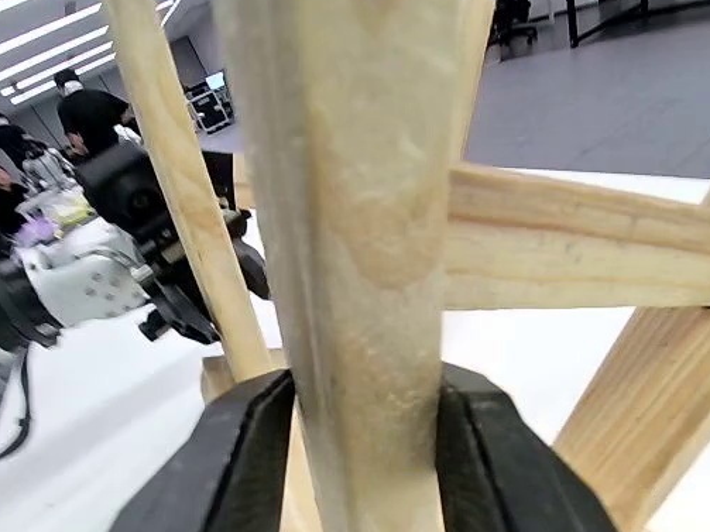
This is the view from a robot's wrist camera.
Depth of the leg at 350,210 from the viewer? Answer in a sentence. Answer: The depth is 67mm.
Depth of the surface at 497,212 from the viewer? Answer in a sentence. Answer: The depth is 89mm.
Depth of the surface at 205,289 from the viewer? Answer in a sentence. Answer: The depth is 214mm.
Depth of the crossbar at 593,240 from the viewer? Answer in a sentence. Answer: The depth is 99mm.
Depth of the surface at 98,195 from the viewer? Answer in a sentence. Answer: The depth is 229mm.
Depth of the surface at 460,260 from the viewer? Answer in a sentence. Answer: The depth is 86mm.
